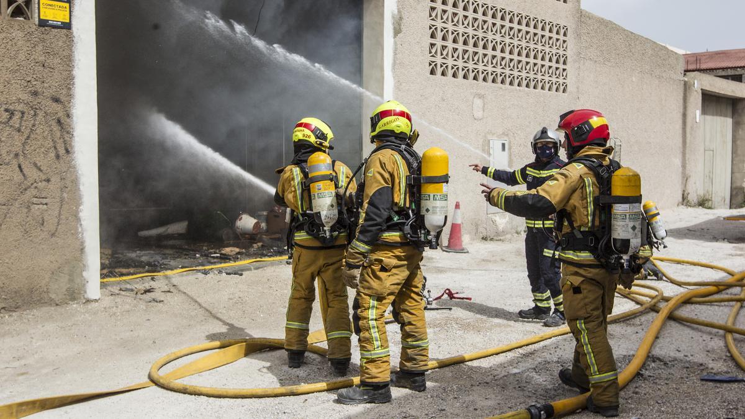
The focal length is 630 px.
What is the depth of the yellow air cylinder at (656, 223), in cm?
469.1
